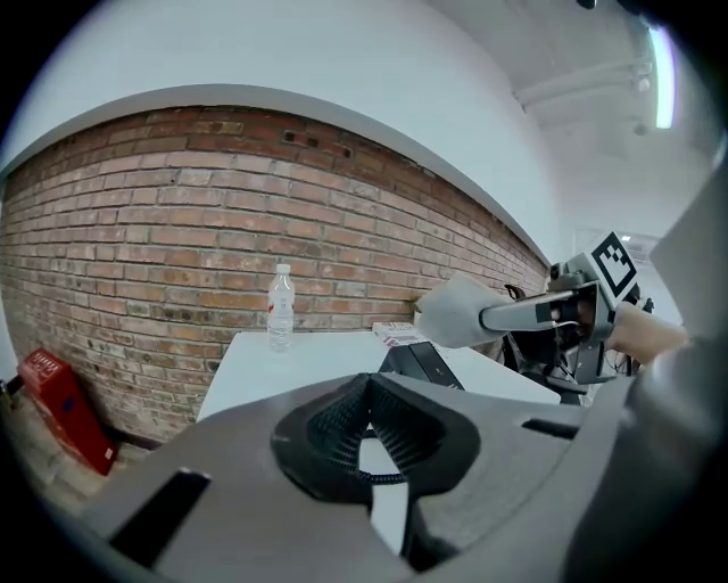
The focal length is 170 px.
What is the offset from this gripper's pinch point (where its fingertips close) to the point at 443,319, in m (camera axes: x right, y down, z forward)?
(0.088, -0.018, 0.091)

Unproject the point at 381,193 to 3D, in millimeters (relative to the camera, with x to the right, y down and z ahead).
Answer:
(58, -358, 579)

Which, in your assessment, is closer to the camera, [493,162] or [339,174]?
[339,174]

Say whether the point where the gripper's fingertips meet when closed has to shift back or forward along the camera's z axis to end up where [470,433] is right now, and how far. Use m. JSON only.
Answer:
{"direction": "back", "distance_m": 0.067}

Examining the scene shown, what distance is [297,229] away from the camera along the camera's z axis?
490 mm

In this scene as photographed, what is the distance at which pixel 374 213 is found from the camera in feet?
1.920

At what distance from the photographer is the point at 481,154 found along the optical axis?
579mm

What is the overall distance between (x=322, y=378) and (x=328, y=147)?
0.682 meters

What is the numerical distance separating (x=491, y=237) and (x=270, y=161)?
1222 millimetres

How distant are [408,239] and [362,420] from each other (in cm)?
66.6

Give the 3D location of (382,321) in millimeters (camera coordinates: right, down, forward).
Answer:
(70, 126, 690)

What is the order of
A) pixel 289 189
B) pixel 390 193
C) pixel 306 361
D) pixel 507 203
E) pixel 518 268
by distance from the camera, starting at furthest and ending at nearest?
pixel 518 268
pixel 507 203
pixel 390 193
pixel 289 189
pixel 306 361

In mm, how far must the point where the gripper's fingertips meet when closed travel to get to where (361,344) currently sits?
461

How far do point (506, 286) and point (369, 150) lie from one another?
1.117 m

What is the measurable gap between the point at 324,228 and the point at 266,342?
391 mm

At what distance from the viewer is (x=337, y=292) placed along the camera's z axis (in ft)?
1.916

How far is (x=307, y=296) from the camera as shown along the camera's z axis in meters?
0.544

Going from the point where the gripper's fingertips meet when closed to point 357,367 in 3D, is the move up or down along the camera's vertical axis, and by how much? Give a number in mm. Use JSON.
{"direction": "down", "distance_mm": 145}

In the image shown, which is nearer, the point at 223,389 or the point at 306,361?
the point at 223,389

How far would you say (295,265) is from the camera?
0.510 metres

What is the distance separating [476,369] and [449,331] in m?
0.398

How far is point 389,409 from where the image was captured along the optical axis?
8.4cm

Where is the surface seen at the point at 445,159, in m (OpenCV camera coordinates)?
(0.287, -0.472, 0.500)

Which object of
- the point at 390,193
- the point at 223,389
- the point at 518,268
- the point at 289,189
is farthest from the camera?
the point at 518,268

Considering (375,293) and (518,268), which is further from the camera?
(518,268)

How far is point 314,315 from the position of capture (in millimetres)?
567

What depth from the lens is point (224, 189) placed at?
1.224 feet
